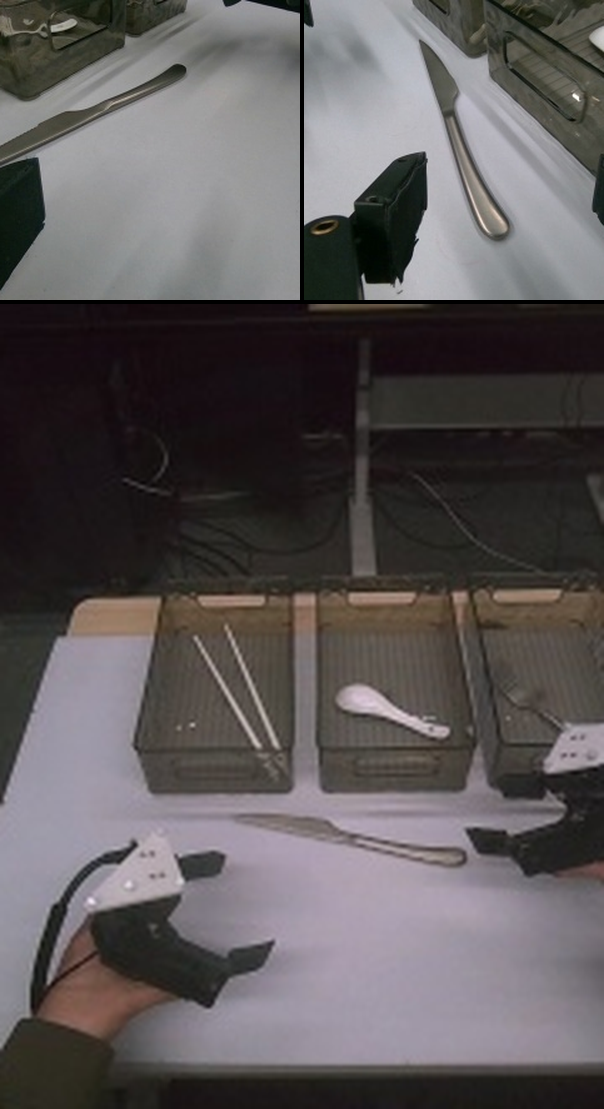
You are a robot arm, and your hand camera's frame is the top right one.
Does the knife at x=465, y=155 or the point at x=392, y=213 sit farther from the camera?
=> the knife at x=465, y=155
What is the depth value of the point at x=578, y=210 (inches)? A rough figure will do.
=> 7 inches
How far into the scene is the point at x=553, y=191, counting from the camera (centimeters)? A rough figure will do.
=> 18 centimeters
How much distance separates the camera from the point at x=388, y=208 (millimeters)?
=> 67 millimeters
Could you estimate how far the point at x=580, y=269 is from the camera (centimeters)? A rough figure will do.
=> 15 centimeters
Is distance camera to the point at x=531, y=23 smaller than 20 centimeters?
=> no
